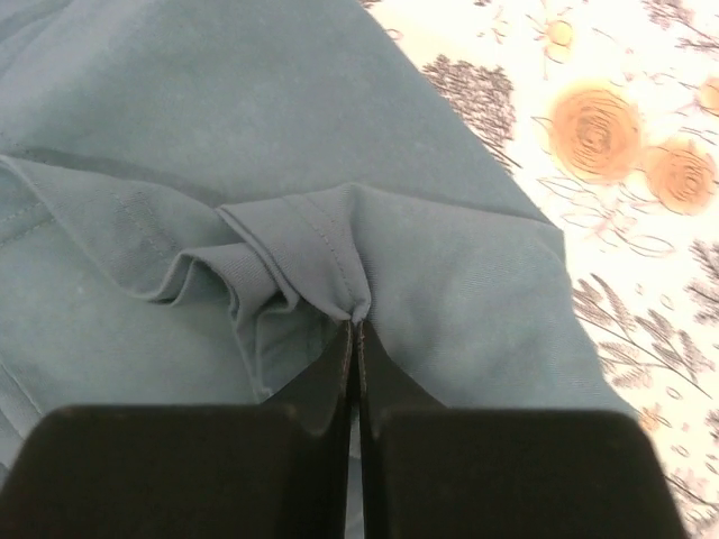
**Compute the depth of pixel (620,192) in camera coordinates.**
177 millimeters.

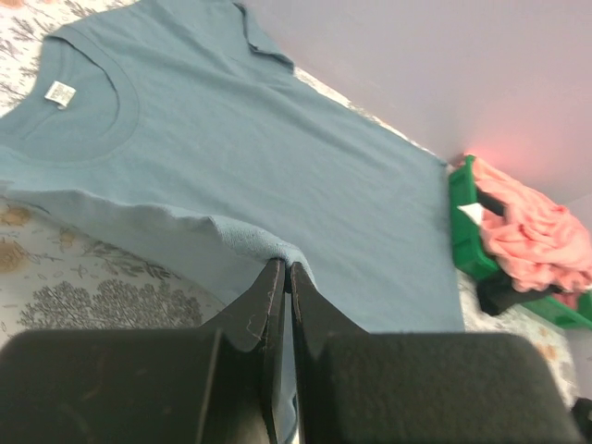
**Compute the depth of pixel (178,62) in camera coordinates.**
496 millimeters.

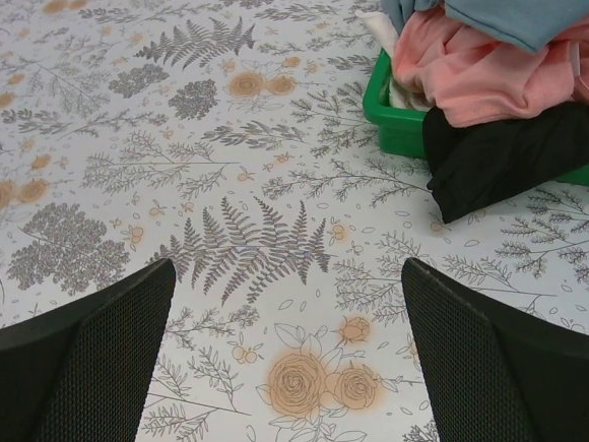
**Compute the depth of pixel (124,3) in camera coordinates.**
566 millimeters.

